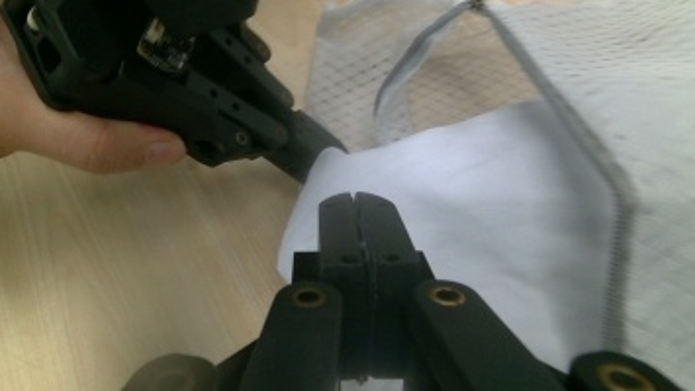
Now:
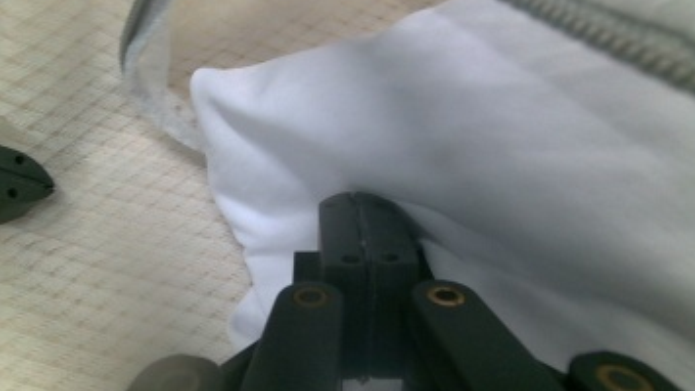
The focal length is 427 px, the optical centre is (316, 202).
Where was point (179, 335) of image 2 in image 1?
hidden
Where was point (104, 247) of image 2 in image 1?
hidden
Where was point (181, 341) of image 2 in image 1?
hidden
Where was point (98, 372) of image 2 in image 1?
hidden
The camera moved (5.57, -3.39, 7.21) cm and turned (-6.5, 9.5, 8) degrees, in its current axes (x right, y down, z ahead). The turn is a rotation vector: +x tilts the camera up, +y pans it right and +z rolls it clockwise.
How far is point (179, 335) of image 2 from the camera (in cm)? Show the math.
In image 1: hidden, so can't triangulate
Depth by eye: about 12.6 cm
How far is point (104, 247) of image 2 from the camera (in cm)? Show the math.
In image 1: hidden, so can't triangulate
Depth by eye: about 13.4 cm
